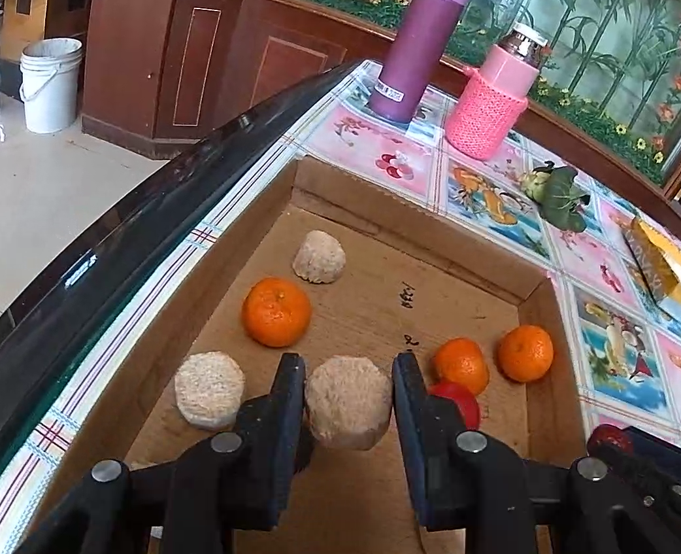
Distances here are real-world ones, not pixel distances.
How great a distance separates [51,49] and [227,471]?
6.443ft

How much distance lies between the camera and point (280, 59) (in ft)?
4.102

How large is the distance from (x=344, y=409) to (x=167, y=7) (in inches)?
56.33

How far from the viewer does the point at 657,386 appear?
28.8 cm

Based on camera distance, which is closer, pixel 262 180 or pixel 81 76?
pixel 262 180

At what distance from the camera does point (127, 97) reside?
1.278 meters

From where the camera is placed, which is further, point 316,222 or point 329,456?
point 316,222

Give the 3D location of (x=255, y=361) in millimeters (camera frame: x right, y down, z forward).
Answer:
(-40, 40, 183)

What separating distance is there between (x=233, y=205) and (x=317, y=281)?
81mm

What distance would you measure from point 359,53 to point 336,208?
1135 millimetres

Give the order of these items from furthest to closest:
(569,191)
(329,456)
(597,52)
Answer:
(597,52) > (569,191) > (329,456)

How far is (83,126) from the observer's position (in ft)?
4.585

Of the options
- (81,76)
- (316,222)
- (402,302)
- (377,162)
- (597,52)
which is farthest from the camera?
(81,76)

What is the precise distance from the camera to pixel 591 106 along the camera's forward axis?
117.2cm

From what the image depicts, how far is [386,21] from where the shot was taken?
1.141 m

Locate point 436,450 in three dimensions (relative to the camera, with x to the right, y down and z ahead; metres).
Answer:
(0.020, 0.037, 0.077)

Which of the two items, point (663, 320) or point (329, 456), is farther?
point (663, 320)

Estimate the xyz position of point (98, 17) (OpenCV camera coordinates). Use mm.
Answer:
(-923, -958, 1073)

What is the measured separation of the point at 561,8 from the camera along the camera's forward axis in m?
0.989

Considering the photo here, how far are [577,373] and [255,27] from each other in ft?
4.604

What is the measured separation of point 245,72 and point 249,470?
1498 mm

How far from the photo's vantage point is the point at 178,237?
0.224 m

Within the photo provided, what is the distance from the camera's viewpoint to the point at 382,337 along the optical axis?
0.221 meters
